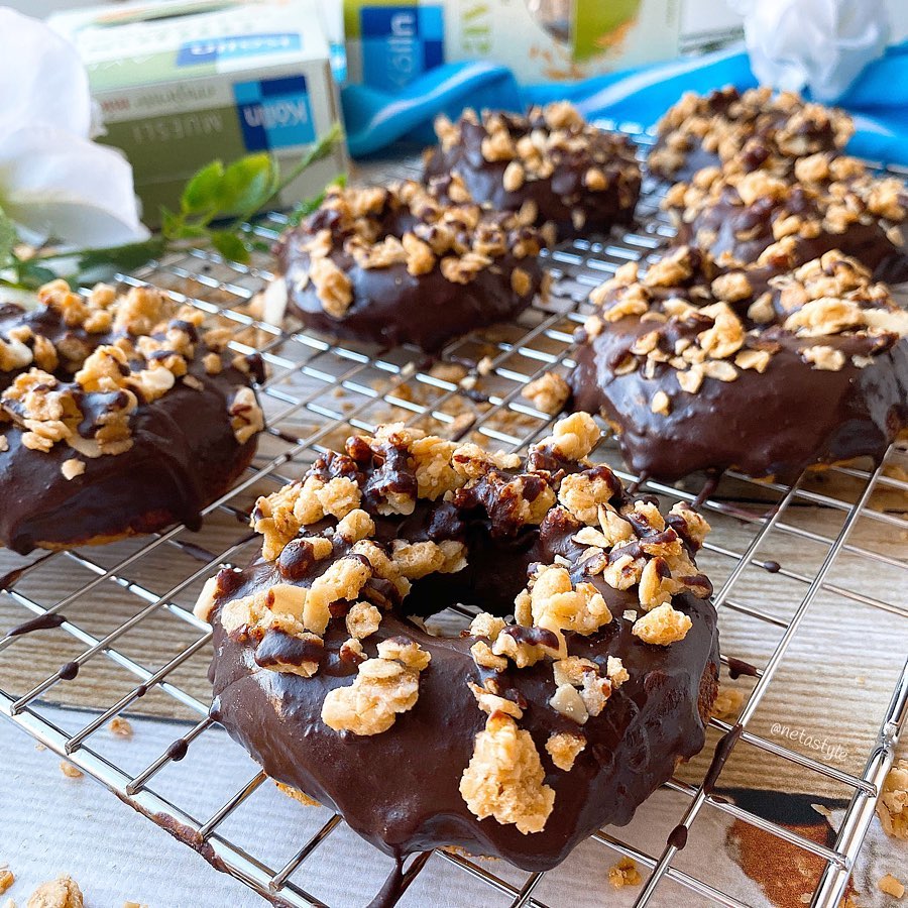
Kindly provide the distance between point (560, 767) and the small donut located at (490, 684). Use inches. 0.6 in
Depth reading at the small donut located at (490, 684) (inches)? 8.1 in
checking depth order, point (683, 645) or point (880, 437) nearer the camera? point (683, 645)
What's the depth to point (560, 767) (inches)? 8.0 in
